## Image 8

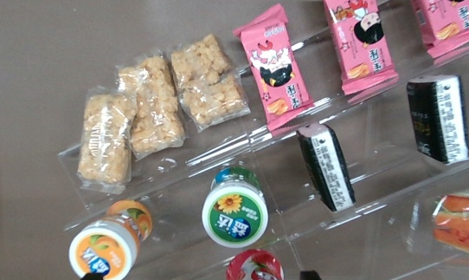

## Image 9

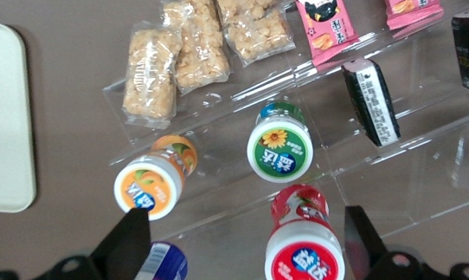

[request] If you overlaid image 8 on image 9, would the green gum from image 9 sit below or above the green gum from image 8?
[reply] above
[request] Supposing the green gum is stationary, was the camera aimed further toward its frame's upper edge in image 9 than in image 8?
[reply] no
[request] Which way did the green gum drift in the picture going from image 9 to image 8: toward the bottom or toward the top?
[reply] toward the bottom
